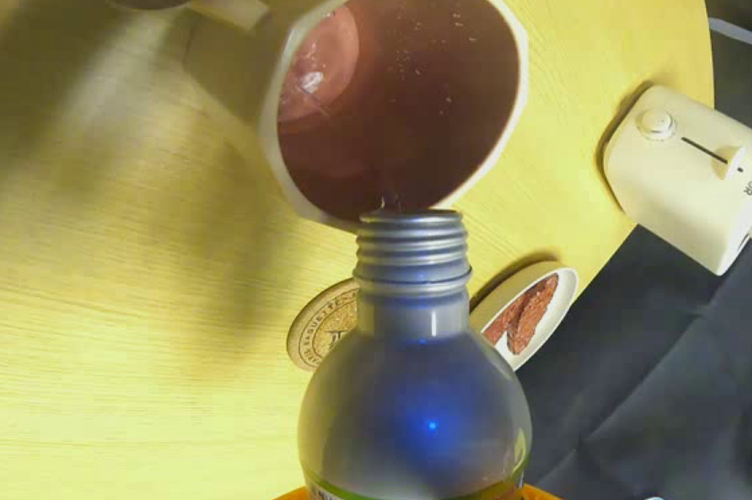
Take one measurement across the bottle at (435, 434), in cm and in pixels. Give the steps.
True span ~ 5.8 cm
Opposite edges: (299, 434), (529, 434)
Span in the image = 529 - 299 = 230 px
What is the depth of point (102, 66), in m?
0.130
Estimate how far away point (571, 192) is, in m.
0.416
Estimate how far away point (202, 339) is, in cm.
28.3
